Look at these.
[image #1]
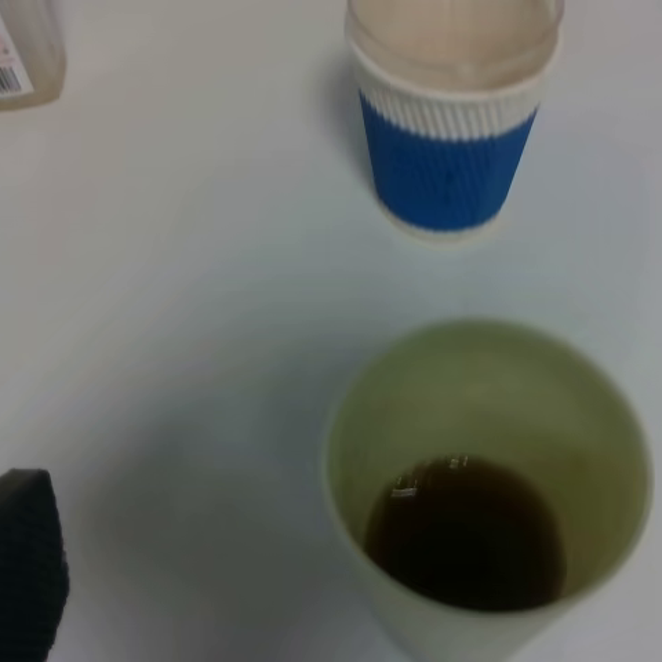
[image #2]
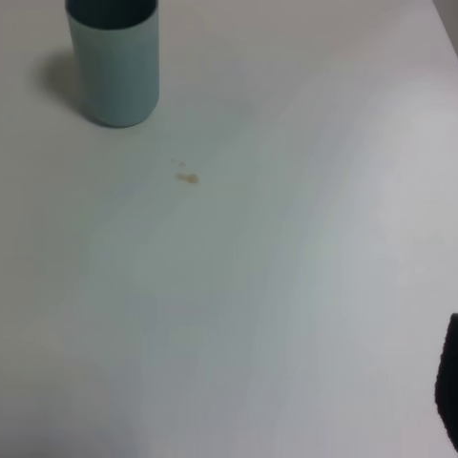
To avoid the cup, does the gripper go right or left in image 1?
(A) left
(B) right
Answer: A
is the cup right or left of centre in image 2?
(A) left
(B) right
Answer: A
